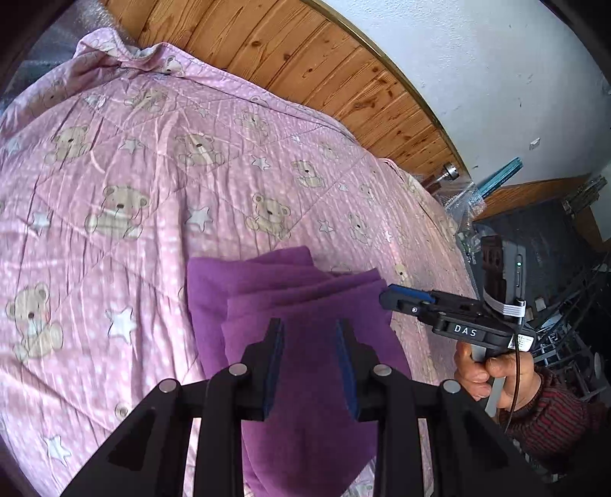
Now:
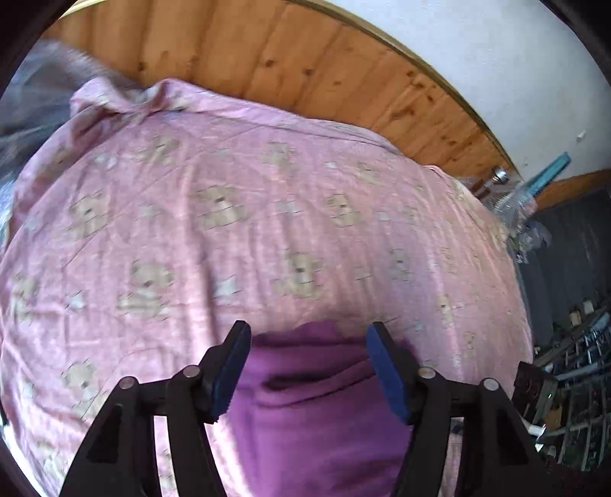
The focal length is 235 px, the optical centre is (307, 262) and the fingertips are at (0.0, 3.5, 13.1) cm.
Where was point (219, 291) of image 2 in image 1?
[192, 218]
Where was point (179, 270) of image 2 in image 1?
[154, 195]
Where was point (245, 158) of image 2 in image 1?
[222, 119]
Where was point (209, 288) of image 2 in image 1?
[182, 214]
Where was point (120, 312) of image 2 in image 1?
[86, 231]
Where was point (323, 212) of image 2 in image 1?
[290, 172]
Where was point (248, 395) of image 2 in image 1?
[220, 318]
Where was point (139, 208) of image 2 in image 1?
[123, 141]
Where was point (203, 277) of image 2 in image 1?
[177, 203]
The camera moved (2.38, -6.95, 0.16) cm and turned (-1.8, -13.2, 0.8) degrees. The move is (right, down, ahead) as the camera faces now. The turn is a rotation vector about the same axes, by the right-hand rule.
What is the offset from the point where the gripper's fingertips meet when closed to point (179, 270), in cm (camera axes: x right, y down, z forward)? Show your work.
Same point in image 1: (154, 195)
Lens distortion: too large to triangulate
Depth by eye ≈ 19.1 cm
Right of the camera ≈ -11.6 cm
Down from the camera ≈ 0.7 cm
From the fingertips = (right, down, depth) - fingertips = (-11.6, 0.7, 19.1) - (0.0, 3.5, 13.1) = (-11.6, -2.8, 6.0) cm
If I closed now, would that point be between the fingertips? no
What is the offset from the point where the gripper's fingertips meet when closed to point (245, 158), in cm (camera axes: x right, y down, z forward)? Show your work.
Same point in image 1: (222, 119)
Lens distortion: too large to triangulate
Depth by eye ≈ 27.3 cm
Right of the camera ≈ -8.0 cm
Down from the camera ≈ -13.3 cm
From the fingertips = (right, down, depth) - fingertips = (-8.0, -13.3, 27.3) - (0.0, 3.5, 13.1) = (-8.0, -16.8, 14.2) cm
If I closed now, would that point be between the fingertips? no
